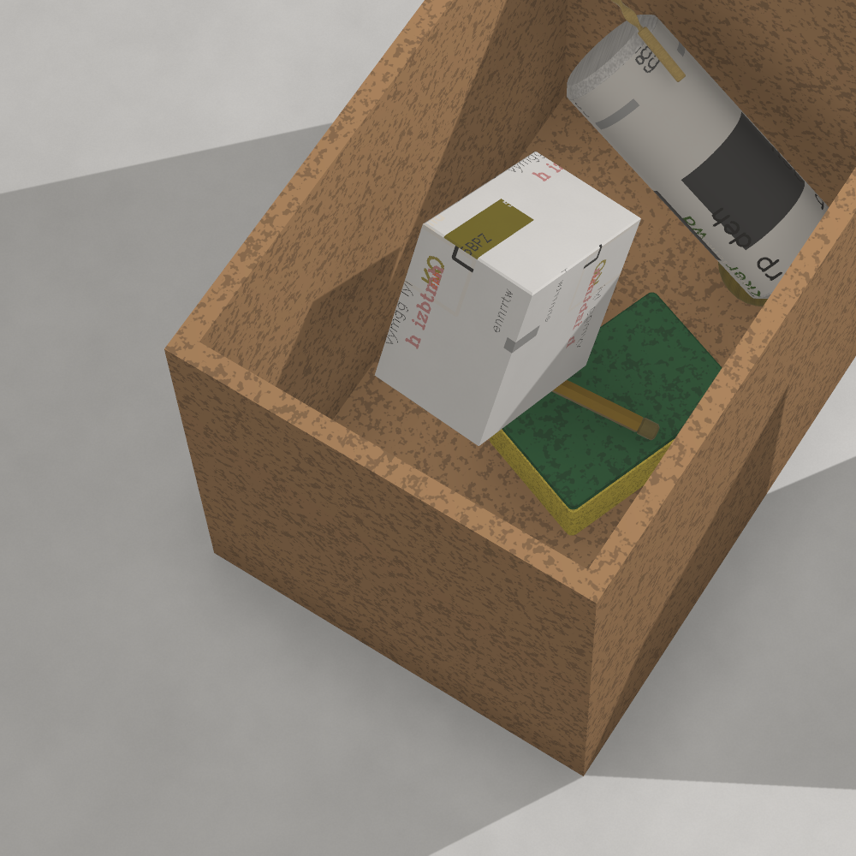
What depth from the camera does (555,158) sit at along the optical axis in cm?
146.7

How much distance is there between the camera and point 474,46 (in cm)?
131.1

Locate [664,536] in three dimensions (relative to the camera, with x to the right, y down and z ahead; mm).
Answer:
(94, 43, 1202)

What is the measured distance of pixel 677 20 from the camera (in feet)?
4.45

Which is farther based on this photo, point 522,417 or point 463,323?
point 522,417

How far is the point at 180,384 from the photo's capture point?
3.987ft

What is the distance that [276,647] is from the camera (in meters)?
1.37

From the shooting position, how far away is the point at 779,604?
4.507 ft

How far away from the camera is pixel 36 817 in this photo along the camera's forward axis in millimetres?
1342

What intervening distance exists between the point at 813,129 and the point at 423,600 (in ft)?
0.96

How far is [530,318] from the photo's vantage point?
1261 millimetres

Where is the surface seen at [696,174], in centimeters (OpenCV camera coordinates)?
(11.8, -11.2, 133.1)

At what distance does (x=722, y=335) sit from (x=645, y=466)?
90mm

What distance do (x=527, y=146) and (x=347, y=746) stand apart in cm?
31.5

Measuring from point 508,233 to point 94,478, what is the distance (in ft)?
0.84

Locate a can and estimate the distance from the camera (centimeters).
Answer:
[698,154], 132.8 centimeters

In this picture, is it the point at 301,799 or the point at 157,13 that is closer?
the point at 301,799

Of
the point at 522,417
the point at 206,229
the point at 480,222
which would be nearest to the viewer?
the point at 480,222
